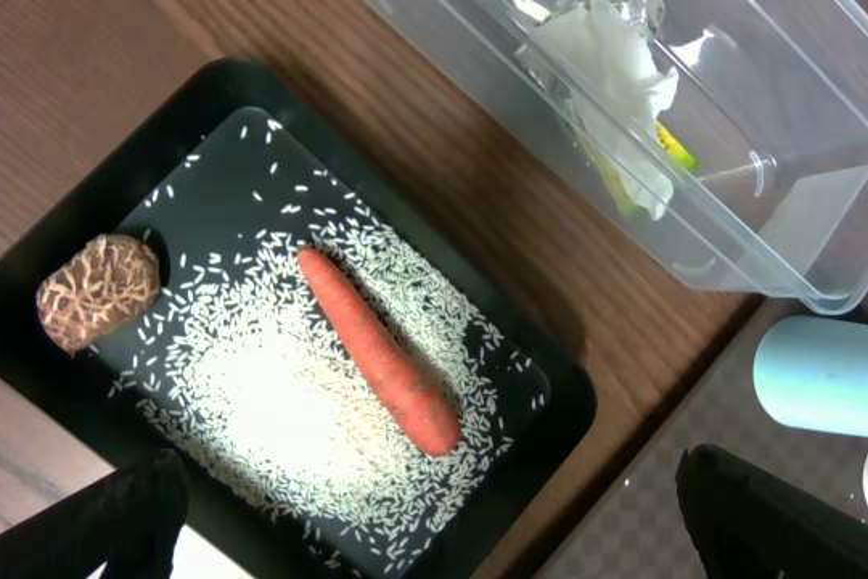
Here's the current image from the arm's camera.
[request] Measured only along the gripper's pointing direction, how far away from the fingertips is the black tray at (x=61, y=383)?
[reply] About 14.3 centimeters
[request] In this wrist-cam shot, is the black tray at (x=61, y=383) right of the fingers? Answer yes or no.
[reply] No
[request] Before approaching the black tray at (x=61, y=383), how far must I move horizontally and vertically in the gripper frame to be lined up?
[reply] Left 18.8 centimeters, down 8.5 centimeters
